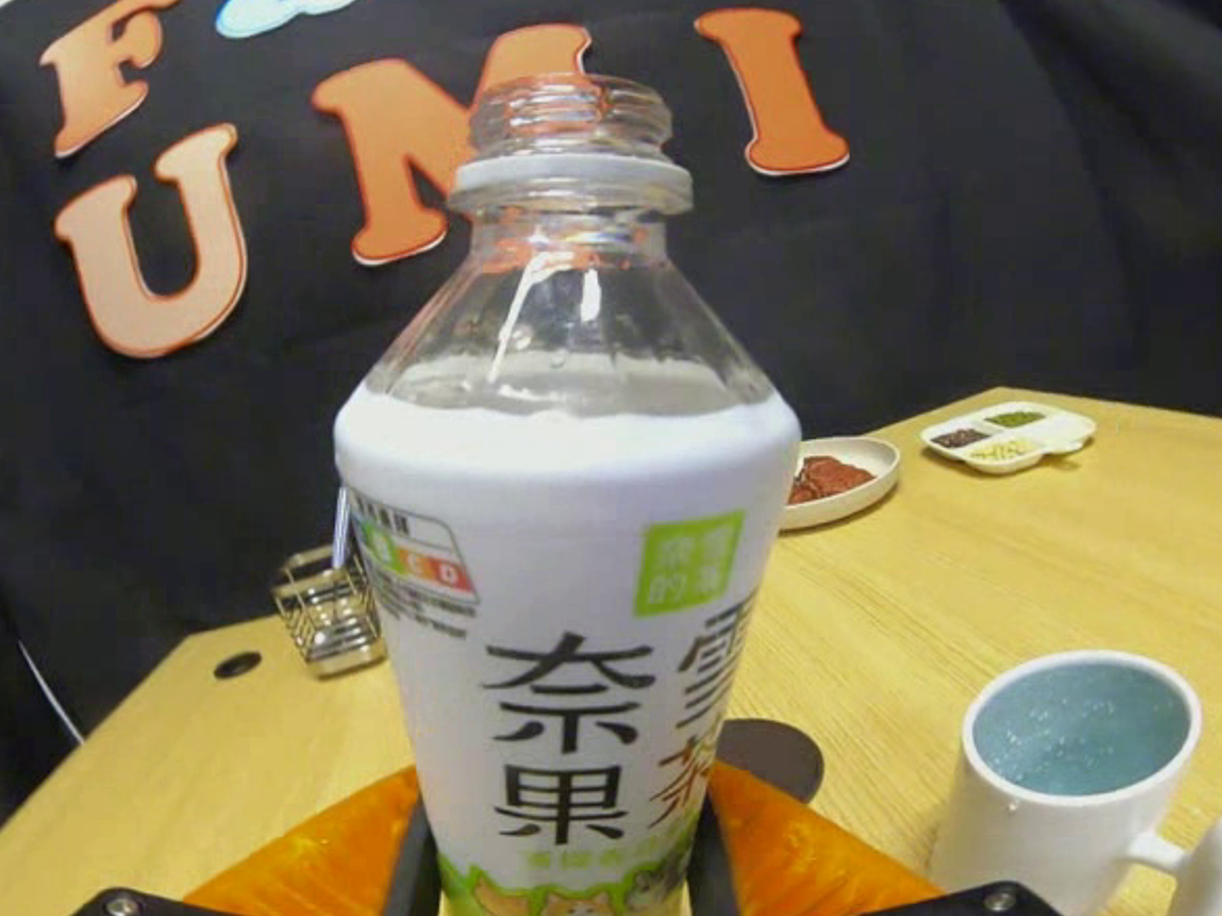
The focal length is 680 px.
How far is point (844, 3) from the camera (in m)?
0.67
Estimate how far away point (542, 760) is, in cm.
8.2
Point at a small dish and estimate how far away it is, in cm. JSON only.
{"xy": [858, 450], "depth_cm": 63.8}
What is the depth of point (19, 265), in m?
0.66
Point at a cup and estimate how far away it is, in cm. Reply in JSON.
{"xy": [1081, 727], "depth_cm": 16.0}
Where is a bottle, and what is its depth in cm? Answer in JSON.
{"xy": [563, 425], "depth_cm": 6.8}
